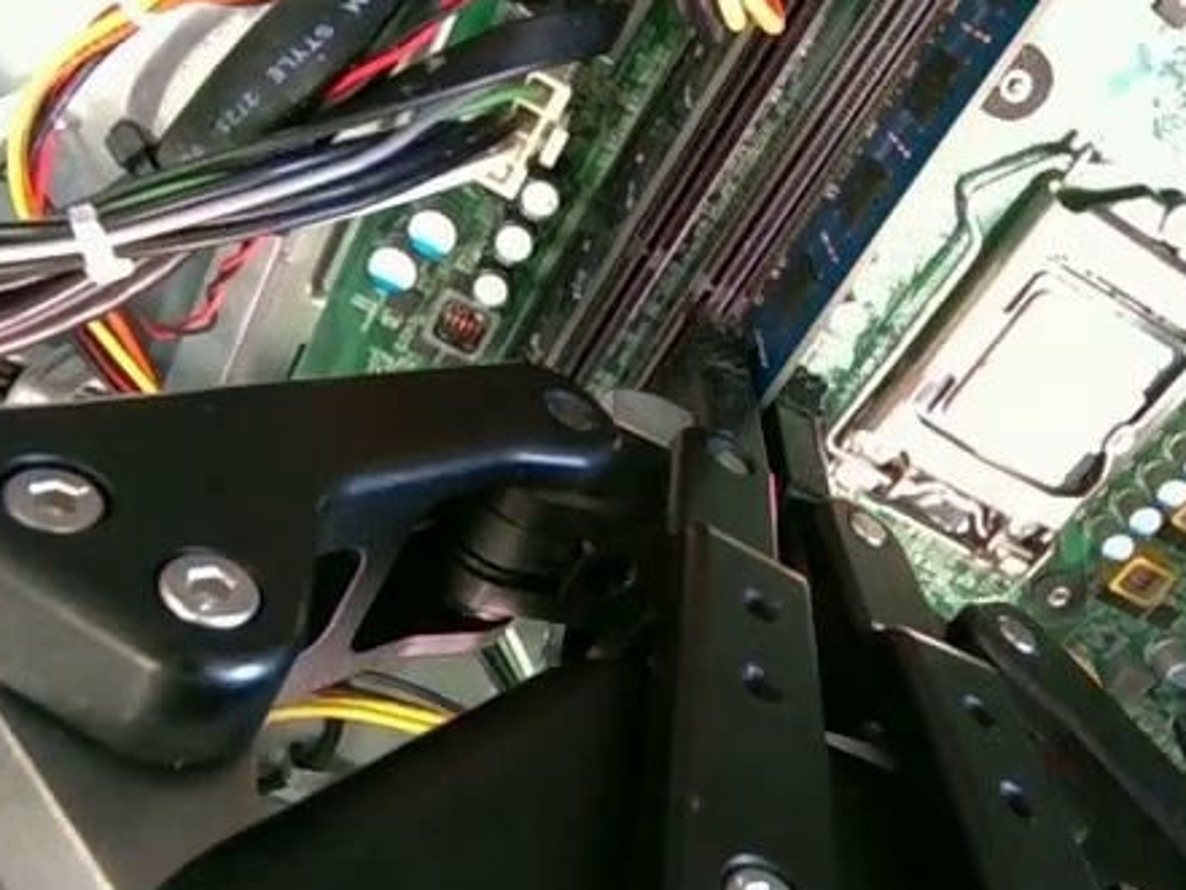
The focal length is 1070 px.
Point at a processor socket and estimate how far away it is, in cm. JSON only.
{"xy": [1077, 332], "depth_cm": 18.4}
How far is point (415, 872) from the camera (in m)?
0.06
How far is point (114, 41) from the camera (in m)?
0.16
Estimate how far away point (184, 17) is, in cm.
17.9
